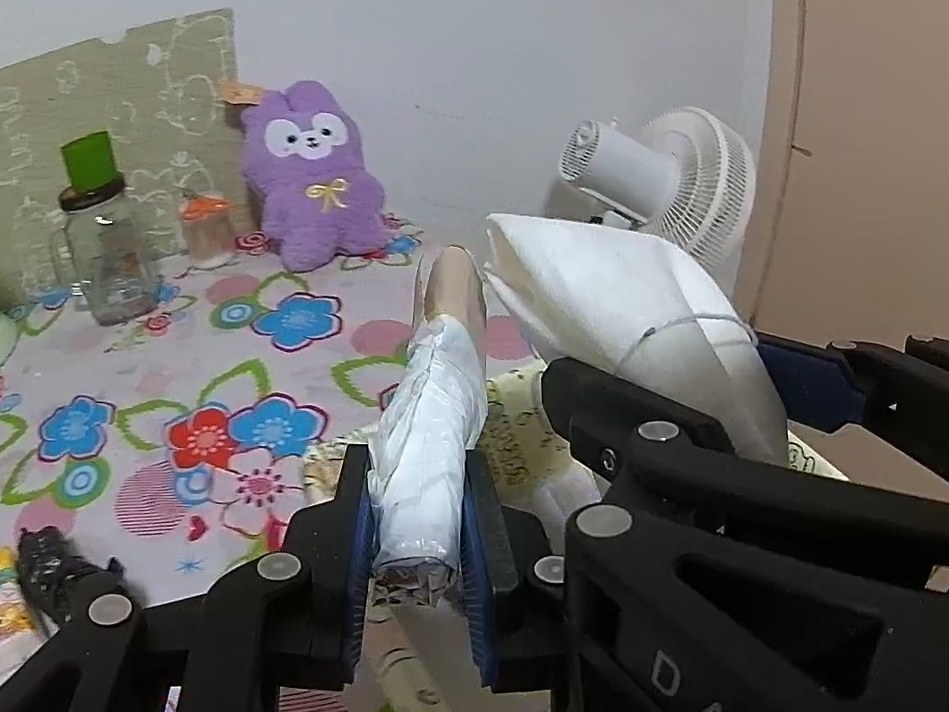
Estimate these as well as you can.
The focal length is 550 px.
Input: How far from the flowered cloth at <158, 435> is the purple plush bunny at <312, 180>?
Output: 30.4 centimeters.
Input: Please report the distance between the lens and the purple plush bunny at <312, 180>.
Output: 55.2 centimeters.
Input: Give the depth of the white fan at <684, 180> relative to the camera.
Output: 67.3 centimeters.
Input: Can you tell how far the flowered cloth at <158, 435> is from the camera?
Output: 37.1 centimeters.
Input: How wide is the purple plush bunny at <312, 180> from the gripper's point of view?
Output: 11.9 centimeters.
